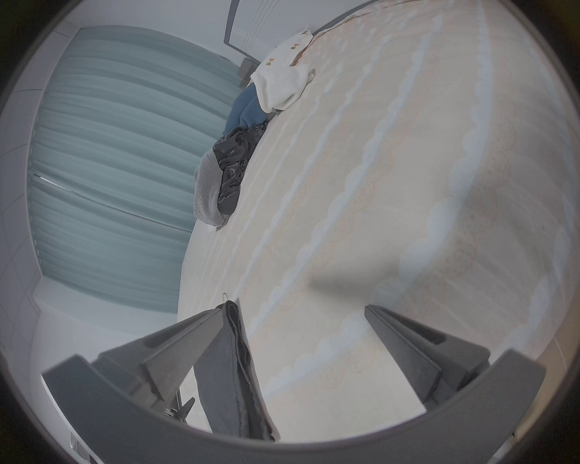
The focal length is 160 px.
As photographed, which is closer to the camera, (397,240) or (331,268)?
(397,240)

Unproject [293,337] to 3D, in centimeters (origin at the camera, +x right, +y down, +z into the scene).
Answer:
(0.3, 9.5, 12.6)

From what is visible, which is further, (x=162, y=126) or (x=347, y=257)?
(x=162, y=126)

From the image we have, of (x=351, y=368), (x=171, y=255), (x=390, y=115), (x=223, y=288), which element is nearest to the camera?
(x=351, y=368)

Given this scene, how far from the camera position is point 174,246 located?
1558 mm

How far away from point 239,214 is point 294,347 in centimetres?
27.3

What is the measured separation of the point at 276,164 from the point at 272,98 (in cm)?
18.7

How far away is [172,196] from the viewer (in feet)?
4.278

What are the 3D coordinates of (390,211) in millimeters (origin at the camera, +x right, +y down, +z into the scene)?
(67, -14, 94)

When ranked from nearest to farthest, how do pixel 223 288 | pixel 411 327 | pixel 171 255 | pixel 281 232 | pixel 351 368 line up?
1. pixel 411 327
2. pixel 351 368
3. pixel 281 232
4. pixel 223 288
5. pixel 171 255

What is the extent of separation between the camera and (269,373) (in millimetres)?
132

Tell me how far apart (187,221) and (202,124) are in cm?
99.2

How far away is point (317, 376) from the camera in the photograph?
94mm

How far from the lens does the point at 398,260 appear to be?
0.270ft

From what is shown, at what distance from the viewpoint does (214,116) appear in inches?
44.10

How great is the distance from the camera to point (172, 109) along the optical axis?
91.7cm

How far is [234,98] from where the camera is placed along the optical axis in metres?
1.096

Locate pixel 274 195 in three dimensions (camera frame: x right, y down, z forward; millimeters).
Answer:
(-22, -54, 227)

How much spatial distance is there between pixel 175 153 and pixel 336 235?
1639mm

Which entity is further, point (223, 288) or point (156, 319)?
point (156, 319)

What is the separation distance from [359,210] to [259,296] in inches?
5.99

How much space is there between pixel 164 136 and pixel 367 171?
167.0cm

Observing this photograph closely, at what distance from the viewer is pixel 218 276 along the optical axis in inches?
13.05
